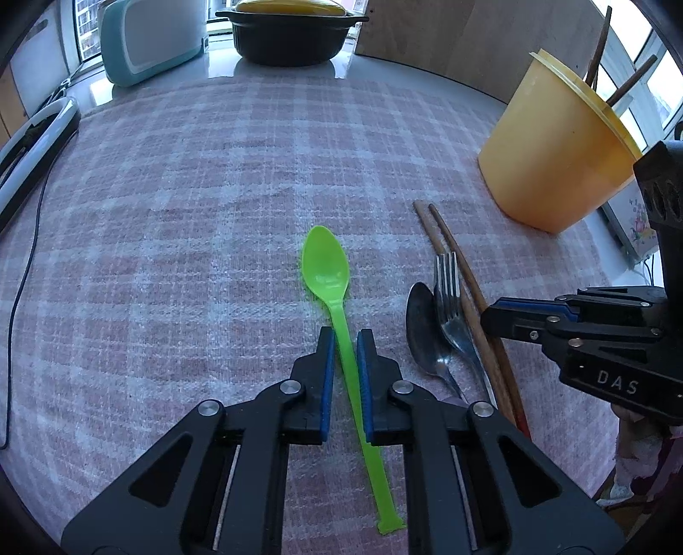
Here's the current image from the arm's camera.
Operator: Which of these two is further from the camera: the spot at pixel (316,399), the spot at pixel (229,130)?
Robot: The spot at pixel (229,130).
Operator: How far would I have to move to get from the spot at pixel (521,243) to the spot at pixel (229,130) in a straight line?
Robot: 25 centimeters.
Operator: What is the distance between the camera and the spot at pixel (468,85)?
Robot: 35 centimeters.
Operator: How far do you reckon the spot at pixel (407,280) is from the spot at pixel (468,85)?
Robot: 44 centimeters.
Operator: Depth of the spot at pixel (407,280) from the viewer?
Robot: 14 centimeters.
Operator: What's the camera depth reading for the spot at pixel (521,243)?
Robot: 18 centimeters.
Operator: How far into the scene is the spot at pixel (525,326), counting from the camera?
Robot: 11 centimeters.
Operator: Could you work out the distance between the spot at pixel (525,326) and the spot at pixel (316,399)?
Robot: 11 centimeters.
